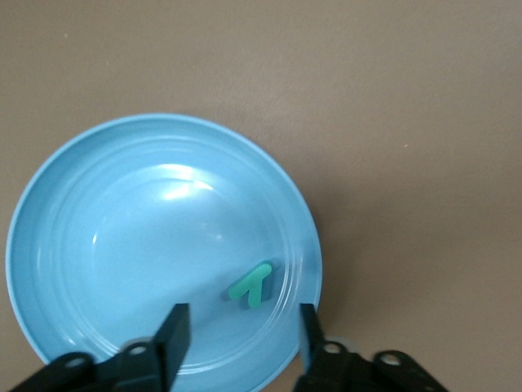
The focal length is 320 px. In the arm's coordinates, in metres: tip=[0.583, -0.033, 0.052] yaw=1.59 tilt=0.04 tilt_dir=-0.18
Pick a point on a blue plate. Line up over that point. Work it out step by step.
Blue plate: at (149, 216)
Going straight down, the gripper lands at: (248, 283)
Gap right in the image ≈ -0.065 m
Gap up in the image ≈ 0.045 m
Image right, in the arm's axes = (cos(yaw), sin(yaw)) = (cos(1.59), sin(1.59)) = (-0.019, 1.000)
Image up, in the arm's axes = (-sin(yaw), cos(yaw)) = (-1.000, -0.019)
Move = gap right * image right + gap up * image up = -0.065 * (-0.019, 1.000) + 0.045 * (-1.000, -0.019) = (-0.044, -0.066) m
New position = tip + move = (0.583, -0.033) + (-0.044, -0.066) = (0.539, -0.099) m
Length of the move = sqrt((-0.044)^2 + (-0.066)^2) = 0.079 m
Lined up before the move (within 0.02 m)? 0.079 >= 0.02, so no
